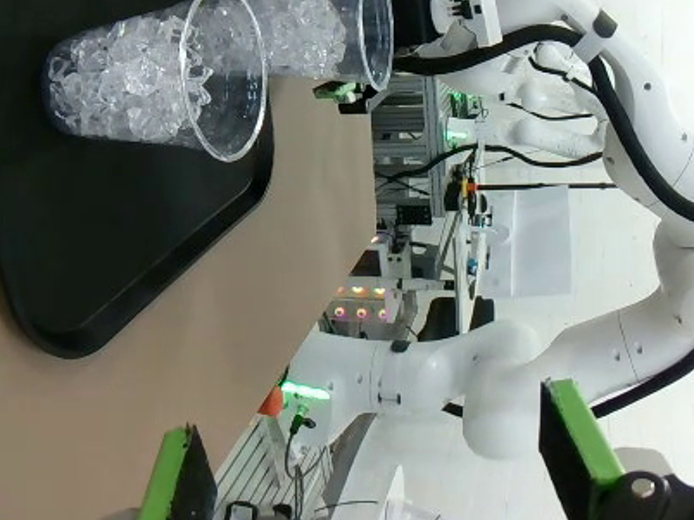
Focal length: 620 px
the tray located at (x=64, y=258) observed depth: 349 millimetres
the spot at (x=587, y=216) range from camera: 3886 millimetres
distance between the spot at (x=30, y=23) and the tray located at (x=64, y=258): 139 millimetres
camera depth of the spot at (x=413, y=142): 2561 millimetres
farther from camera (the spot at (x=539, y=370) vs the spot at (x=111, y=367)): the spot at (x=539, y=370)
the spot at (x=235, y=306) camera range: 572 millimetres
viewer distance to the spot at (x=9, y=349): 309 millimetres
